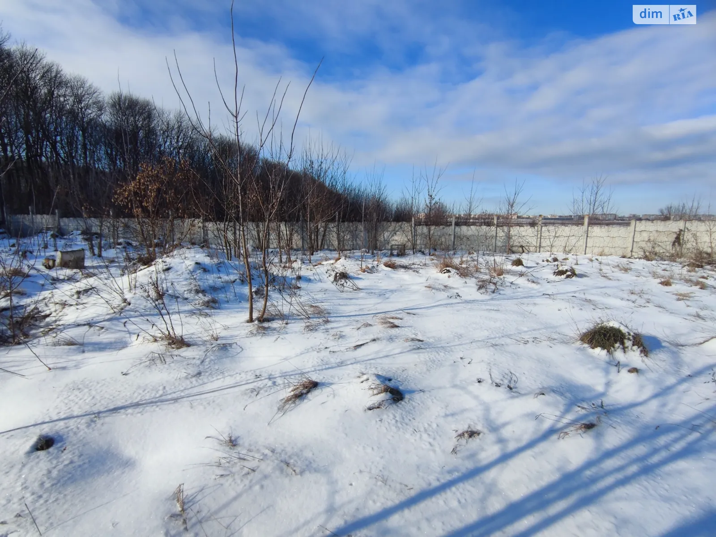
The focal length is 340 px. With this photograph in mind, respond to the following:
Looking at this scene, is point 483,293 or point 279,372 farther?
point 483,293

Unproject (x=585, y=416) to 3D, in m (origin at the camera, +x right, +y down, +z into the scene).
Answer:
(1.51, 0.99, 2.29)

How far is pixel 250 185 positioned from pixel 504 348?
3.17 metres

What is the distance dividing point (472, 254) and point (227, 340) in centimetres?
912

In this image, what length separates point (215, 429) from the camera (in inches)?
80.7

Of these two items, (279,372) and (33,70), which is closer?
(279,372)

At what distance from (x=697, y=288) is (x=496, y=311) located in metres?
4.88

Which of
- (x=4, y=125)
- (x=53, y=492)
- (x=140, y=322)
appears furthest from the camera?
(x=4, y=125)

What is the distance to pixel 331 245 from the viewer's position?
14836 mm

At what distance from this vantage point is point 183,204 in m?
7.97

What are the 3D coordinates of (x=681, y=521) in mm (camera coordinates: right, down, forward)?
(1461, 1142, 1546)

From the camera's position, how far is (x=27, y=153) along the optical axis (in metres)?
22.8

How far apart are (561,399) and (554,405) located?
4.7 inches

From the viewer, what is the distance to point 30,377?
102 inches

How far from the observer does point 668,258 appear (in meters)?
11.6

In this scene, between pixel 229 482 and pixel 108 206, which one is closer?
pixel 229 482

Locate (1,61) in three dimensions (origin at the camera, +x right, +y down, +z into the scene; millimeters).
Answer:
(-20122, -11684, 19344)

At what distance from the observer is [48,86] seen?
909 inches

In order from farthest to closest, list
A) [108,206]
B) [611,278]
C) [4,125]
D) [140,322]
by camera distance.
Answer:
[4,125] > [108,206] > [611,278] > [140,322]

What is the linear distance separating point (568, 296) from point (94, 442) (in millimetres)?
5959

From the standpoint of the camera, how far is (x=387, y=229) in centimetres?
1464

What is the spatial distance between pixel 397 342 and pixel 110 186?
678 inches

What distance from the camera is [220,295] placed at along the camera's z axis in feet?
15.9
